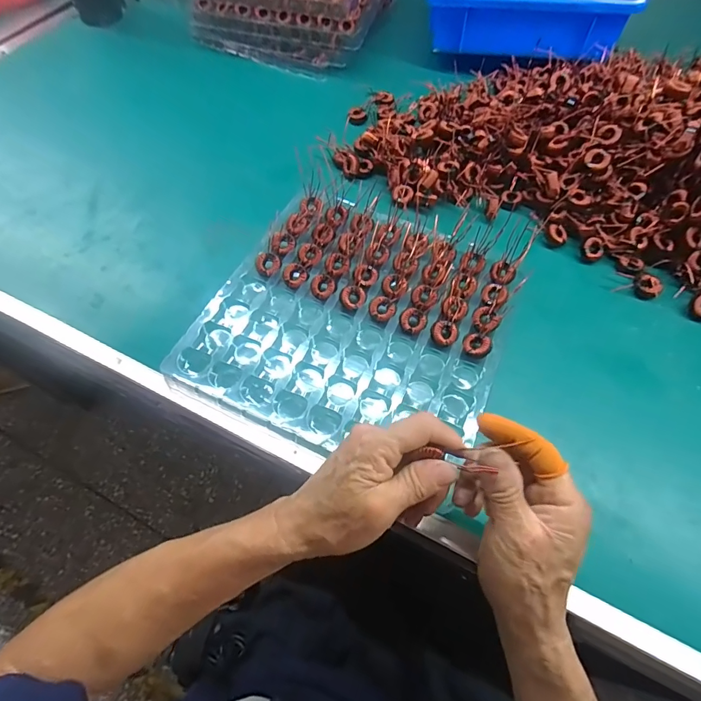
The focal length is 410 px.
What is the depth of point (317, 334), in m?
0.413
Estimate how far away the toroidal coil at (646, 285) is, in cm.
46.8
